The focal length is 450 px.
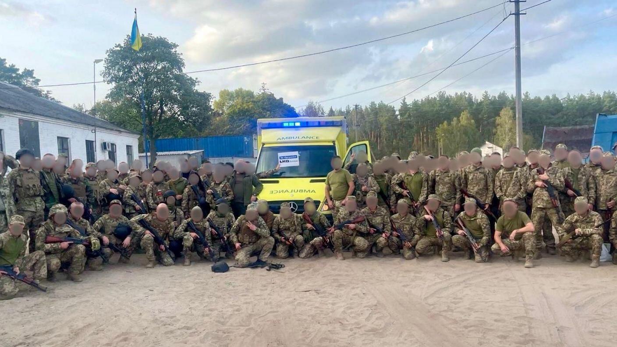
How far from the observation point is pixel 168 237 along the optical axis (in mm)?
8266

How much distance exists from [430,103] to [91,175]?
59504mm

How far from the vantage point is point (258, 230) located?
7930 millimetres

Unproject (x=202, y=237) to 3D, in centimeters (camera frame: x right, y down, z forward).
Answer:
(-191, 116, 806)

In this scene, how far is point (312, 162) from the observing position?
9.32 meters

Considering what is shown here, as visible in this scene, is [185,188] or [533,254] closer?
[533,254]

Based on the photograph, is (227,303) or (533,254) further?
(533,254)

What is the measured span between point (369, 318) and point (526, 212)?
459 centimetres

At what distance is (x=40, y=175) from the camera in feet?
25.0

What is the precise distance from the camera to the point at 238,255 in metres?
7.80

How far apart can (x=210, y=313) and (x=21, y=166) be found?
14.4ft

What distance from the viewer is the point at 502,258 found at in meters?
7.81

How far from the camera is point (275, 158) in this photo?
9359 millimetres

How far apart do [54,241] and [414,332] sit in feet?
18.4

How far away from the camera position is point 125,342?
460 cm

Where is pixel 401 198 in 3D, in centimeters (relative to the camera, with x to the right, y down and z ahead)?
(179, 49, 862)

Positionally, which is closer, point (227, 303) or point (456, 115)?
point (227, 303)

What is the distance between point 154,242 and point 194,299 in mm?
2548

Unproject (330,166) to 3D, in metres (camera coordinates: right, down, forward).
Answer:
(0.46, -0.14, 9.30)

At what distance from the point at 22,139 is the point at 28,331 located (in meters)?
17.4

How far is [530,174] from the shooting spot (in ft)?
25.7

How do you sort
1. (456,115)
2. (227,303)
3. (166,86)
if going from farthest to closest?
(456,115), (166,86), (227,303)

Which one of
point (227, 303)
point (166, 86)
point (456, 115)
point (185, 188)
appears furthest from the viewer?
point (456, 115)
